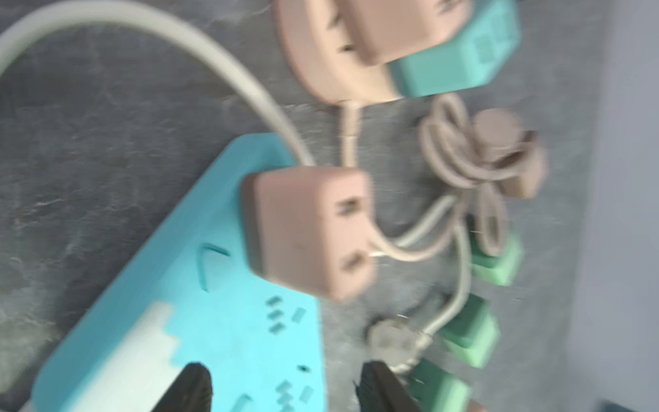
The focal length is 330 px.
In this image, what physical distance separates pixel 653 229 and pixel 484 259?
1.148ft

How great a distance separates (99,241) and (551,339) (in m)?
0.543

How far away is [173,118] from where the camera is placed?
139 mm

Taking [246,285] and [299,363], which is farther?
[299,363]

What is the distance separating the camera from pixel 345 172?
109 millimetres

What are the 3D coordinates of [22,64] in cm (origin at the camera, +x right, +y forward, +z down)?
(-11.2, 10.2, -4.9)

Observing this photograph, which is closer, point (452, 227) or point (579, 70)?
point (452, 227)

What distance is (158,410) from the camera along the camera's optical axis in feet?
0.236

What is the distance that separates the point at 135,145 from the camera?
13.0 cm

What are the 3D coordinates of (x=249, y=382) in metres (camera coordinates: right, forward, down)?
(-0.035, 0.140, 0.071)

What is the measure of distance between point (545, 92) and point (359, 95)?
297mm

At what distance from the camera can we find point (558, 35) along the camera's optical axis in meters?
0.383

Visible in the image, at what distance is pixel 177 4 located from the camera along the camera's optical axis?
134mm

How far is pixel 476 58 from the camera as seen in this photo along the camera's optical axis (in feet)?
0.493

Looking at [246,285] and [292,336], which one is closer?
[246,285]

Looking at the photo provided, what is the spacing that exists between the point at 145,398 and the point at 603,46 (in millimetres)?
607

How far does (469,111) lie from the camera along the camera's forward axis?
0.294 meters

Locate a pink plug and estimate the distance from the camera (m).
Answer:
(308, 231), 0.108 m
